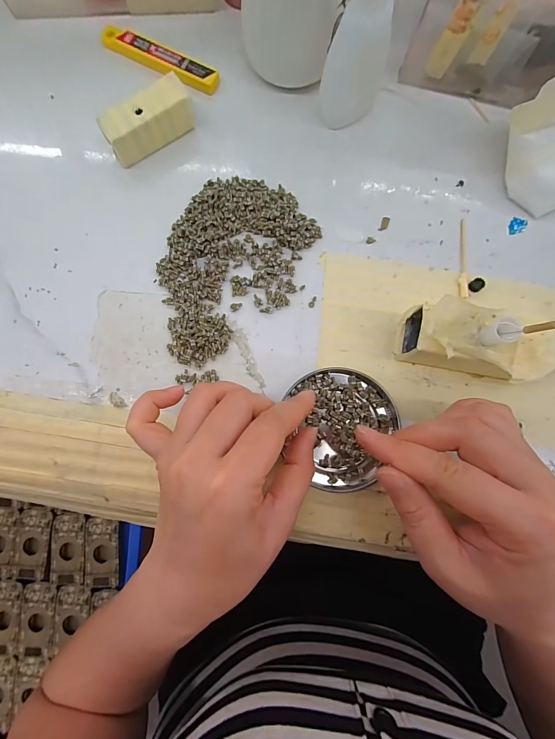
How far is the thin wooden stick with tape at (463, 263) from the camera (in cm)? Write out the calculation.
Edge pixels: (460, 220), (464, 298)
Physical size ≈ 5.5 cm
Size in the image = sqrt((464 - 460)^2 + (298 - 220)^2) = 78 px
Focal length ≈ 330 px
Depth = focal length * physical size / size in the image = 330 * 5.5 / 78 = 23.3 cm
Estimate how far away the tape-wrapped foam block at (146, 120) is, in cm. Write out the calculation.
Edge pixels: (108, 143), (189, 95)
Physical size ≈ 7.0 cm
Size in the image = sqrt((189 - 108)^2 + (143 - 95)^2) = 94 px
Depth = focal length * physical size / size in the image = 330 * 7.0 / 94 = 24.6 cm
